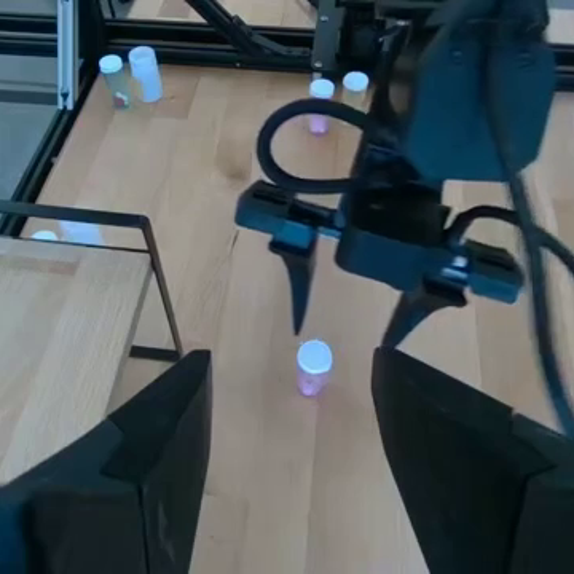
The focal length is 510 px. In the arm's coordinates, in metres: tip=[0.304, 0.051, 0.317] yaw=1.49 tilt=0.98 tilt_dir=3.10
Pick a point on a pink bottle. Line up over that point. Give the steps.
Pink bottle: pixel (314, 365)
Going straight down, the gripper lands at: (282, 567)
Error right in the picture ≈ 0.028 m
Error up in the picture ≈ 0.132 m
Picture right, in the arm's axes = (cos(yaw), sin(yaw)) = (cos(1.49), sin(1.49)) = (0.081, 0.997)
Picture up, in the arm's axes = (-sin(yaw), cos(yaw)) = (-0.997, 0.081)
Move = error right × picture right + error up × picture up = 0.028 × (0.081, 0.997) + 0.132 × (-0.997, 0.081) = (-0.129, 0.039) m
Target = tip + move = (0.304, 0.051) + (-0.129, 0.039) = (0.175, 0.090) m
Distance to move = √((-0.129)² + 0.039²) = 0.135 m
Lined up already (within 0.02 m)? 0.135 ≥ 0.02, so no
